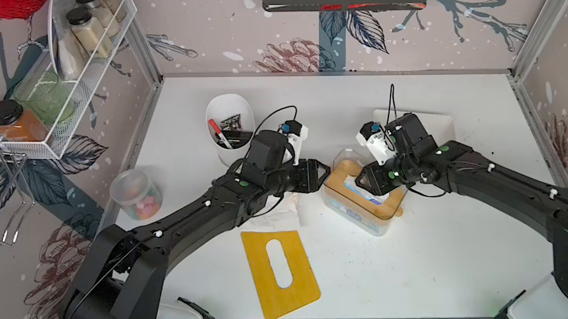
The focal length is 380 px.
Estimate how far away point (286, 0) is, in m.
0.922
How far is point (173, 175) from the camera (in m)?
1.002
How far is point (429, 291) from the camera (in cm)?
82.3
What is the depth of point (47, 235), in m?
0.805
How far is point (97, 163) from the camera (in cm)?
97.5
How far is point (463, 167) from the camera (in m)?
0.605
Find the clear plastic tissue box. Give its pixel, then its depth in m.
(343, 209), 0.901 m
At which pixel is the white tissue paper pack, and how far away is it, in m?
(282, 215), 0.854 m
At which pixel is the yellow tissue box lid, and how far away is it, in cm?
(275, 300), 80.2 cm
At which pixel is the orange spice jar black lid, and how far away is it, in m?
(13, 122), 0.605 m
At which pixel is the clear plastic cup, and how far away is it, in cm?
(139, 195), 86.9 cm
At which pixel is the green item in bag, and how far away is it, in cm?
(47, 95), 70.8 cm
